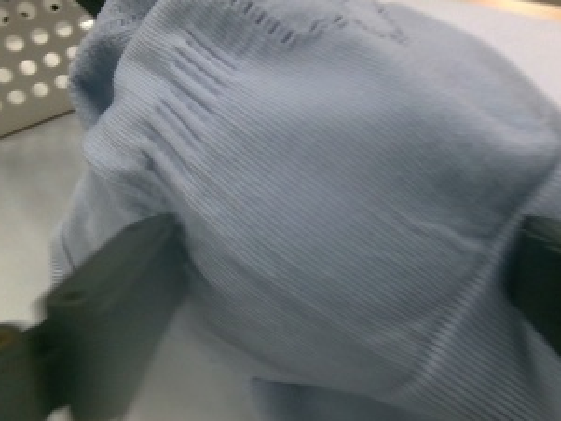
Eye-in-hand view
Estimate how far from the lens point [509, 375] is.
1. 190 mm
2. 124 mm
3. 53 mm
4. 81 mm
4
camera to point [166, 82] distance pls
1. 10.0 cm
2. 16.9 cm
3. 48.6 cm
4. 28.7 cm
1
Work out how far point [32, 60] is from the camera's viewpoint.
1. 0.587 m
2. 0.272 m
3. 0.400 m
2
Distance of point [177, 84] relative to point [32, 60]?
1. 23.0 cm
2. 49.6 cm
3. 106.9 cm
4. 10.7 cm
1
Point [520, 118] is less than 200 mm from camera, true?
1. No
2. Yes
2
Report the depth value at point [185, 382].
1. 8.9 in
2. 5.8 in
2
